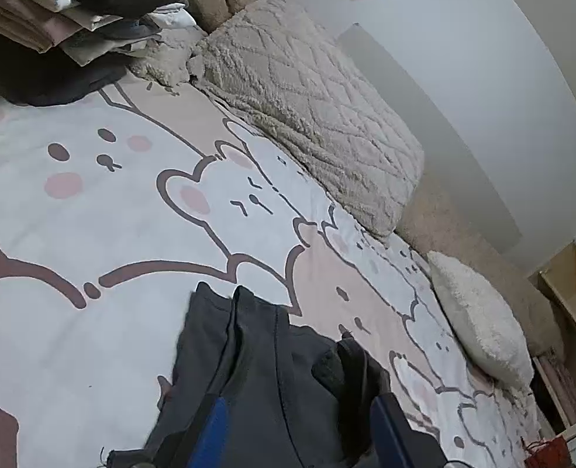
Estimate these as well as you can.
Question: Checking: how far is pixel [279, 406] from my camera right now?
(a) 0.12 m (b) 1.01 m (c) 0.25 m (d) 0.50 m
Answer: c

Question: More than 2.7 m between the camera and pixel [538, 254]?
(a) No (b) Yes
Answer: a

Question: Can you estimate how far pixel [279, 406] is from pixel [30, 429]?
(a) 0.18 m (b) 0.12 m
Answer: a

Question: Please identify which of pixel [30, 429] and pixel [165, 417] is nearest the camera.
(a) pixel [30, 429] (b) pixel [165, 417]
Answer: a

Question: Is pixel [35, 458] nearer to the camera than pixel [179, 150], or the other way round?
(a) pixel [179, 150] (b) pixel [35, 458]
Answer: b

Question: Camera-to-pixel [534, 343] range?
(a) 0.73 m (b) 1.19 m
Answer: b

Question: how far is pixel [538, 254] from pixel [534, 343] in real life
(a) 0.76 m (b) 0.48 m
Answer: b

